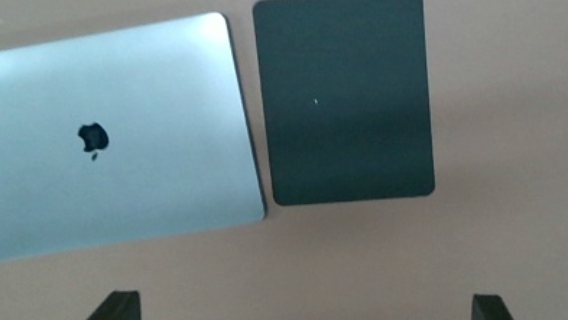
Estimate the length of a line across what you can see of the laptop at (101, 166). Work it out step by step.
True size ≈ 21.1 cm
Endpoints: (79, 37), (115, 243)
Apparent size = sqrt((115 - 79)^2 + (243 - 37)^2) = 209 px
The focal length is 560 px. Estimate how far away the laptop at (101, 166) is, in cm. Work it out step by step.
Depth = focal length * true size / apparent size = 560 * 21.1 / 209 = 56.5 cm
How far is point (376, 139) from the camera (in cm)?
55.4
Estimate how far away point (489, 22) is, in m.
0.53
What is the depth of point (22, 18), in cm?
54.9
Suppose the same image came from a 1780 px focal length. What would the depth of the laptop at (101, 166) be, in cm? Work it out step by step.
Depth = focal length * true size / apparent size = 1780 * 21.1 / 209 = 179.7 cm
